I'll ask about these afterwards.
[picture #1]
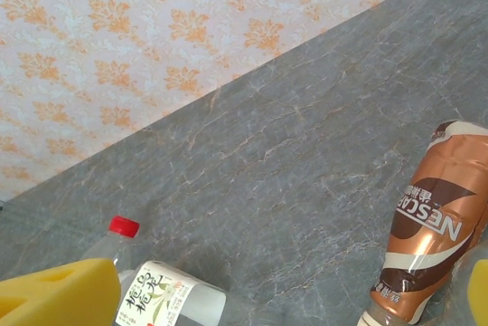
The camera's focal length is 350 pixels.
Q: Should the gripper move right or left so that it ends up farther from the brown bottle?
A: left
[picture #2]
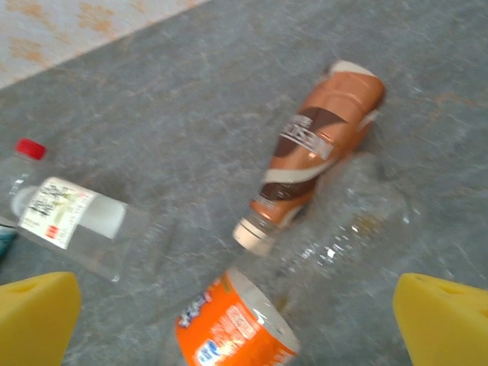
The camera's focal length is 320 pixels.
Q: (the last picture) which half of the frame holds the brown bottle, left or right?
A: right
